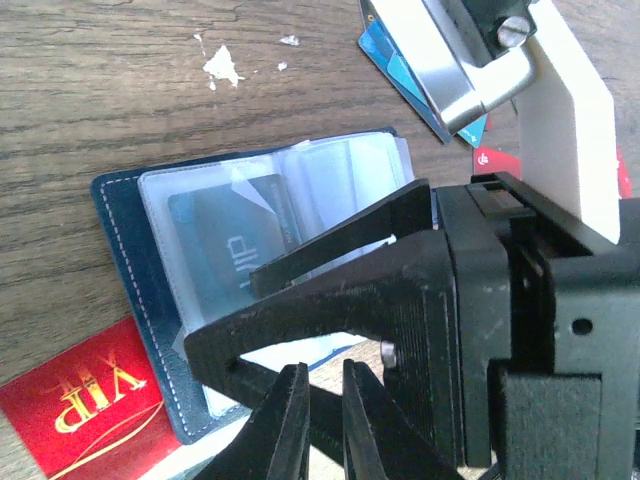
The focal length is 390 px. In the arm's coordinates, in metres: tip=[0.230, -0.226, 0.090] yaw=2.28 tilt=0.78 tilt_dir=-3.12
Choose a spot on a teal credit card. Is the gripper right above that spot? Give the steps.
Teal credit card: at (236, 225)
Where the gripper would land: (222, 350)
Error right in the image ≈ -0.001 m
Error up in the image ≈ 0.050 m
Image right, in the arm's axes = (cos(yaw), sin(yaw)) = (cos(2.28), sin(2.28)) = (-0.651, 0.759)
Image up, in the arm's axes = (-sin(yaw), cos(yaw)) = (-0.759, -0.651)
Move = error right × image right + error up × image up = -0.001 × (-0.651, 0.759) + 0.050 × (-0.759, -0.651) = (-0.037, -0.033) m
Goal = tip + move = (0.230, -0.226) + (-0.037, -0.033) = (0.193, -0.259) m
Distance to move = √((-0.037)² + (-0.033)²) = 0.050 m
Lined up (within 0.02 m)? 0.050 ≥ 0.02, so no
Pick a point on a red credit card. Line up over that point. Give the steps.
Red credit card: at (87, 412)
Where the gripper would land: (222, 350)
Error right in the image ≈ -0.048 m
Error up in the image ≈ -0.018 m
Image right, in the arm's axes = (cos(yaw), sin(yaw)) = (cos(2.28), sin(2.28)) = (-0.651, 0.759)
Image up, in the arm's axes = (-sin(yaw), cos(yaw)) = (-0.759, -0.651)
Move = error right × image right + error up × image up = -0.048 × (-0.651, 0.759) + (-0.018) × (-0.759, -0.651) = (0.045, -0.025) m
Goal = tip + move = (0.230, -0.226) + (0.045, -0.025) = (0.275, -0.251) m
Distance to move = √(0.045² + (-0.025)²) = 0.051 m
Lined up before the move (within 0.02 m)? 0.051 ≥ 0.02, so no
